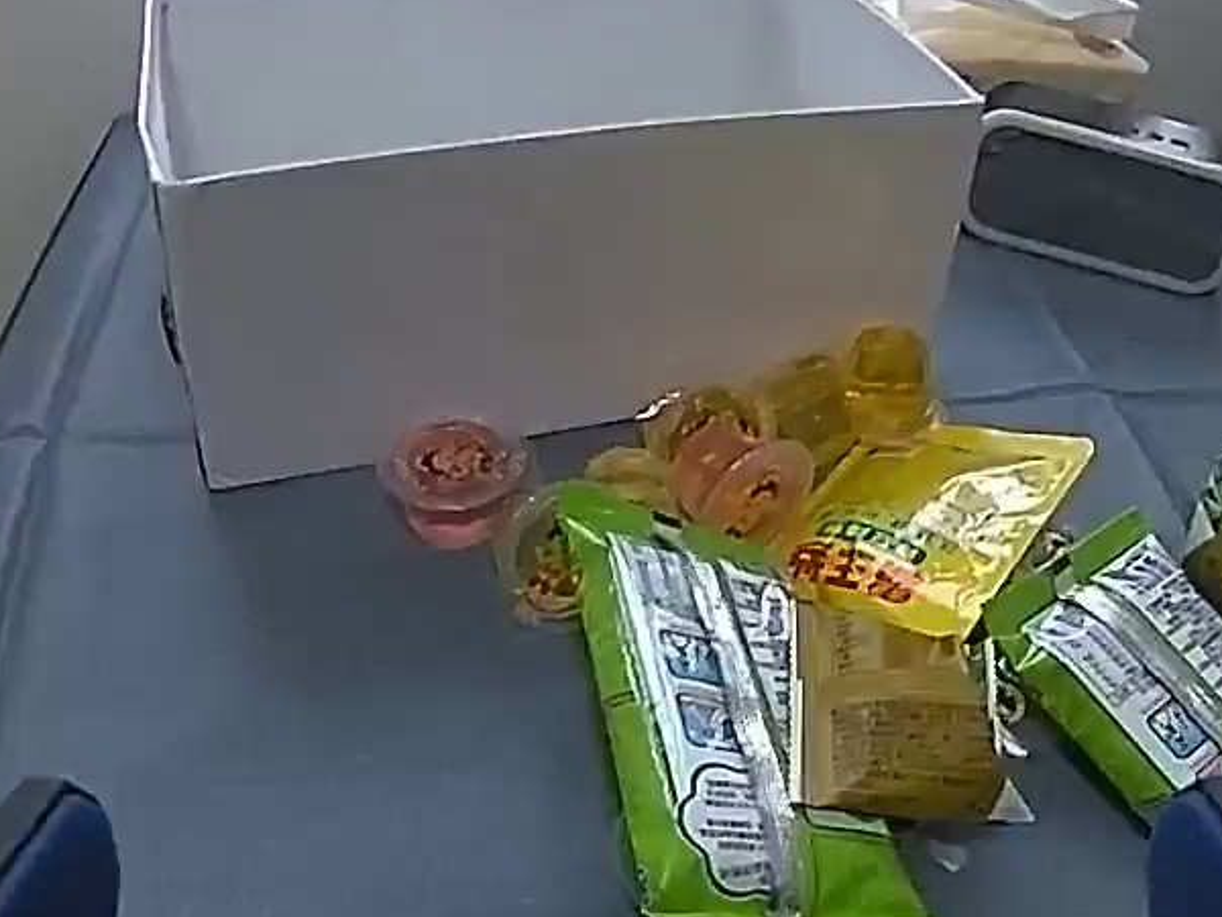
Query: In the frame, which way do you look from the small tan packet at x=897, y=738 to find the white box at x=557, y=219: down or up? Format: JSON
Result: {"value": "up"}
Query: what's the camera-frame offset from the white box at x=557, y=219 to the yellow packet at x=933, y=534 (left/right, up/down, forward/back)? Measure in cm. Use signs: + is right and down and forward. Format: JSON
Result: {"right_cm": 11.9, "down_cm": 10.0, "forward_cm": -0.8}
Query: In the picture, is the small tan packet at x=897, y=738 further left or further right than the white box at x=557, y=219? Format: JSON
Result: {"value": "right"}
Query: Quick check: is the small tan packet at x=897, y=738 too wide for fingers that open to 2.1 cm? Format: JSON
Result: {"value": true}
